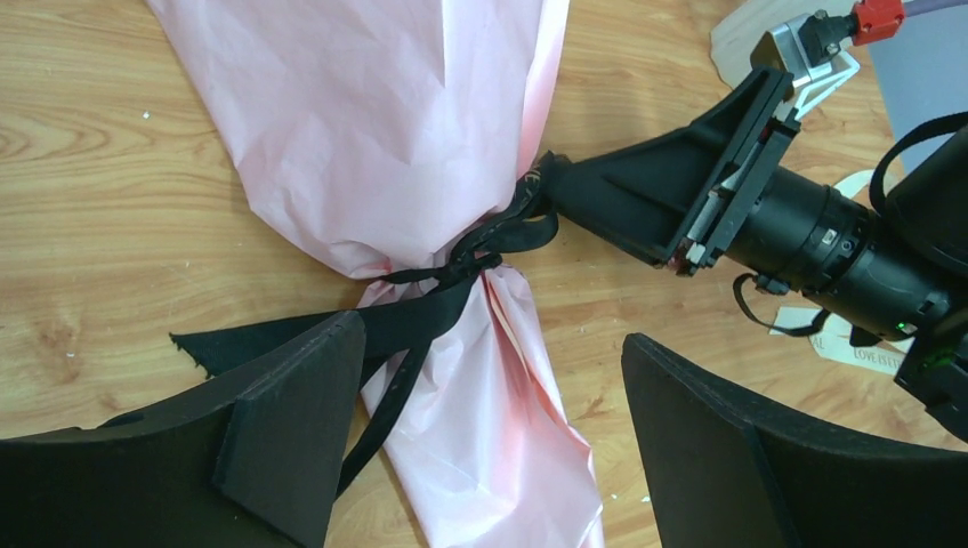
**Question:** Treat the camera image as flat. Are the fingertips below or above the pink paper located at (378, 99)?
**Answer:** Below.

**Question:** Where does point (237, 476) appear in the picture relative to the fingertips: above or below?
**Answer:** Below.

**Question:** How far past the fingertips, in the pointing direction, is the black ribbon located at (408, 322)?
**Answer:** 5.4 cm.

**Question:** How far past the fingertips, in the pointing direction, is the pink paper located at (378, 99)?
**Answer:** 10.0 cm.

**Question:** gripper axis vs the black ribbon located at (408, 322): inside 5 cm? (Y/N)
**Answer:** N.

